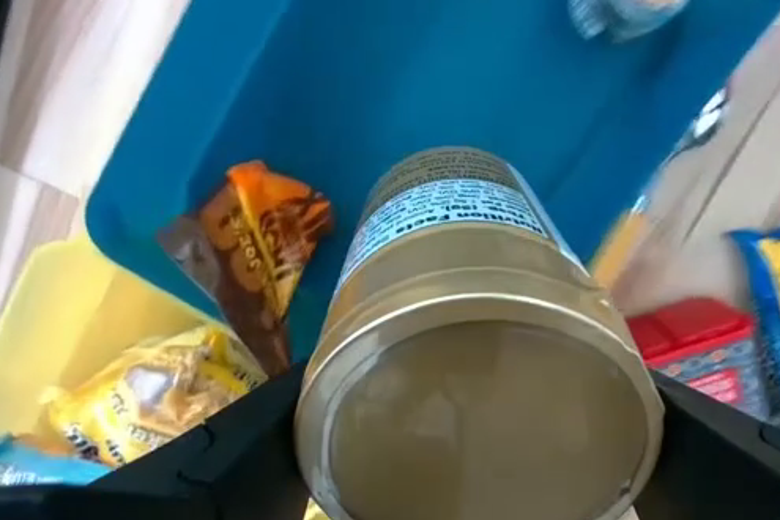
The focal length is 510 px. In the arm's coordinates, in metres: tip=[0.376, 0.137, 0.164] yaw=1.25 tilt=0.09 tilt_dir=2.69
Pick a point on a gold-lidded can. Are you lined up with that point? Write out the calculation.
Gold-lidded can: at (479, 371)
Going straight down, the gripper lands at: (467, 378)
Error right in the picture ~ -0.002 m
Error up in the picture ~ 0.016 m
Picture right, in the arm's axes = (cos(yaw), sin(yaw)) = (cos(1.25), sin(1.25)) = (0.315, 0.949)
Picture up, in the arm's axes = (-sin(yaw), cos(yaw)) = (-0.949, 0.315)
Move = error right * picture right + error up * picture up = -0.002 * (0.315, 0.949) + 0.016 * (-0.949, 0.315) = (-0.016, 0.003) m
Goal = tip + move = (0.376, 0.137) + (-0.016, 0.003) = (0.360, 0.140) m
Length of the move = sqrt((-0.016)**2 + 0.003**2) = 0.016 m
Lined up (within 0.02 m)? 0.016 < 0.02, so yes
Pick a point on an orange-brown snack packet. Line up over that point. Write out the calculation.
Orange-brown snack packet: at (271, 237)
Going straight down, the gripper lands at: (467, 378)
Error right in the picture ~ -0.071 m
Error up in the picture ~ 0.013 m
Picture right, in the arm's axes = (cos(yaw), sin(yaw)) = (cos(1.25), sin(1.25)) = (0.315, 0.949)
Picture up, in the arm's axes = (-sin(yaw), cos(yaw)) = (-0.949, 0.315)
Move = error right * picture right + error up * picture up = -0.071 * (0.315, 0.949) + 0.013 * (-0.949, 0.315) = (-0.035, -0.063) m
Goal = tip + move = (0.376, 0.137) + (-0.035, -0.063) = (0.341, 0.074) m
Length of the move = sqrt((-0.035)**2 + (-0.063)**2) = 0.072 m
Lined up to begin with (within 0.02 m)? 0.072 >= 0.02, so no
